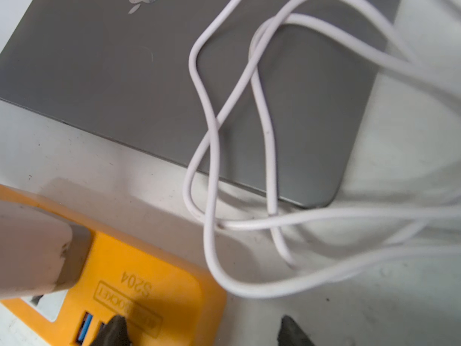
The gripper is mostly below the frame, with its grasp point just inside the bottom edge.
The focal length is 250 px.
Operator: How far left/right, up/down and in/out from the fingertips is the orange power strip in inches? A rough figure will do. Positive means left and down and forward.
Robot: (1, 0, 0)
